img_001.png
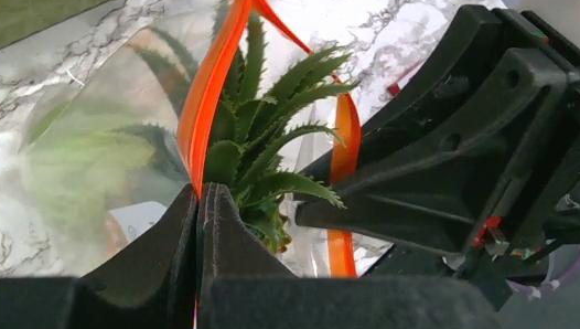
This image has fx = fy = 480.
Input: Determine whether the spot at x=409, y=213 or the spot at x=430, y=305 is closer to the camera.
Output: The spot at x=430, y=305
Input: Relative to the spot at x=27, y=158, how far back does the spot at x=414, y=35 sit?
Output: Approx. 0.242 meters
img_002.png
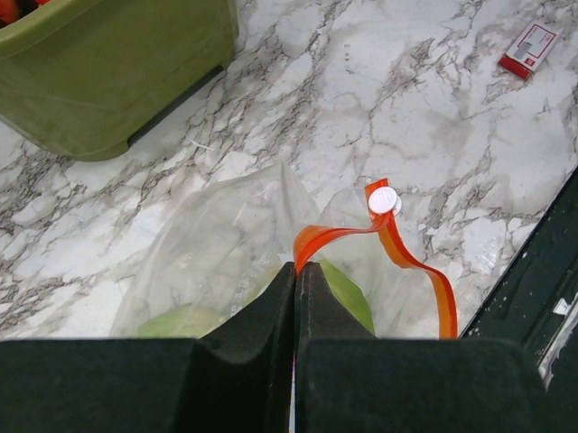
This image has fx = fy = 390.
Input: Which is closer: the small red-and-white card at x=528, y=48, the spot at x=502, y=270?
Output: The spot at x=502, y=270
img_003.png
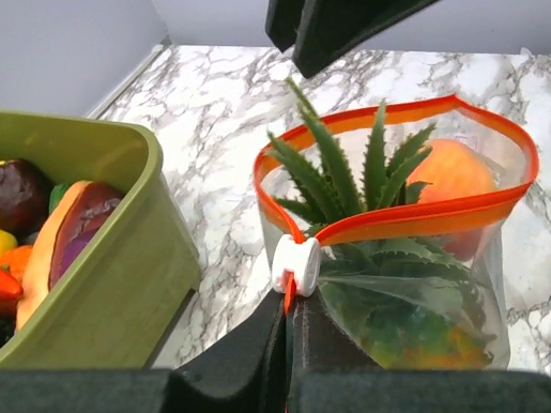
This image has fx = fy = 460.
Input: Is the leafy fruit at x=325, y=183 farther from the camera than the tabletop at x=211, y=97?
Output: No
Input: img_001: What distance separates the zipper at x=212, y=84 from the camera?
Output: Approx. 0.153 meters
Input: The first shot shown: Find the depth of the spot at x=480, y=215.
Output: Approx. 0.221 meters
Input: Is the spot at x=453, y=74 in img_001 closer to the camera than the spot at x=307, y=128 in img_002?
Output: Yes
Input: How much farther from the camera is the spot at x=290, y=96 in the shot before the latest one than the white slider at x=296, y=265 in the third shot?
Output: 0.299 meters
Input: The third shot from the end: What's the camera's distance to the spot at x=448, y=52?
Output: Approx. 0.222 meters
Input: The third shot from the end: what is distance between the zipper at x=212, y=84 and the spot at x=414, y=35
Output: Approx. 0.499 meters
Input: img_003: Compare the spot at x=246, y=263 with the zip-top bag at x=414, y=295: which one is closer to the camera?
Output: The zip-top bag at x=414, y=295
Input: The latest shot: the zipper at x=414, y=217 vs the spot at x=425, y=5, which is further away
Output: The spot at x=425, y=5
